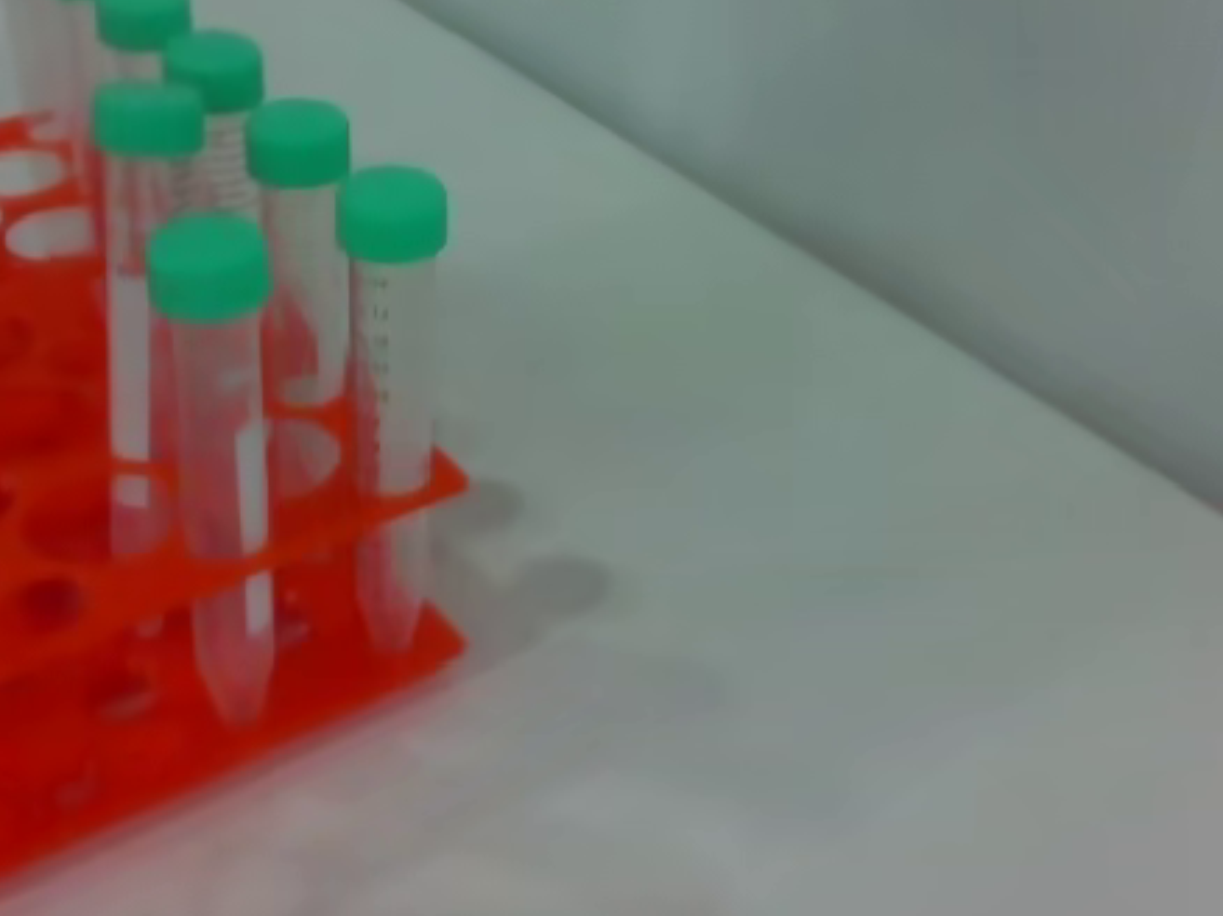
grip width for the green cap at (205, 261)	2 centimetres
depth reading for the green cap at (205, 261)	28 centimetres
